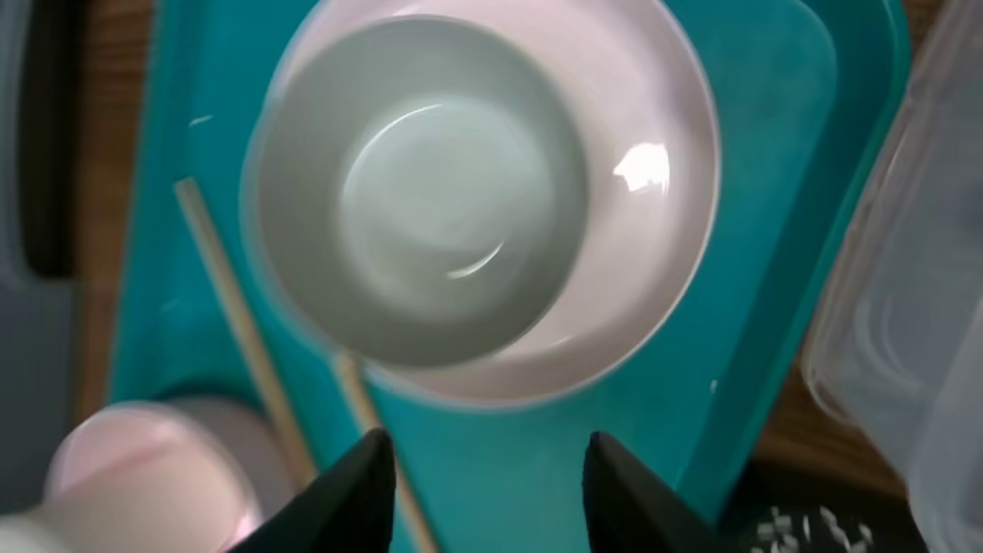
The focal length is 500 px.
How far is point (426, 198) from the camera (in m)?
0.21
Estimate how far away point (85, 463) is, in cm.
23.9
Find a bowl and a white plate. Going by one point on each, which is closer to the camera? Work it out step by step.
Bowl: pixel (418, 198), depth: about 21.5 cm
White plate: pixel (608, 46), depth: about 18.7 cm
Comparison: 18.7 < 21.5
Answer: white plate
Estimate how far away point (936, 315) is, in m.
0.18
